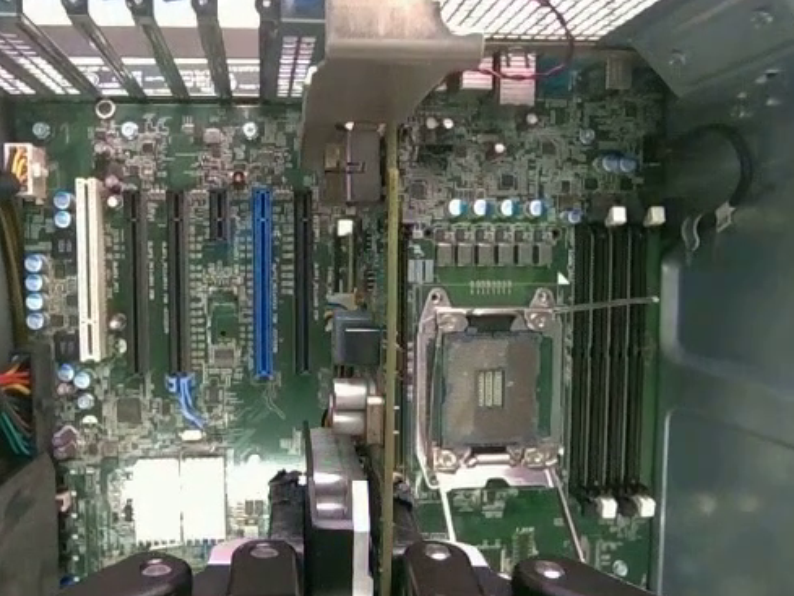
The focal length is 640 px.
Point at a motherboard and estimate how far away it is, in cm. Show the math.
Position in the image: (205, 298)
Opposite edges: (27, 321), (656, 328)
Size in pixels = √((656 - 27)² + (328 - 321)²) = 629 px
True size ≈ 31.7 cm
Distance = focal length × true size / size in pixels = 640 × 31.7 / 629 = 32.3 cm
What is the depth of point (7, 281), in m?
0.304
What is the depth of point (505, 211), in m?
0.315
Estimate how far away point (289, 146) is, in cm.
31.5
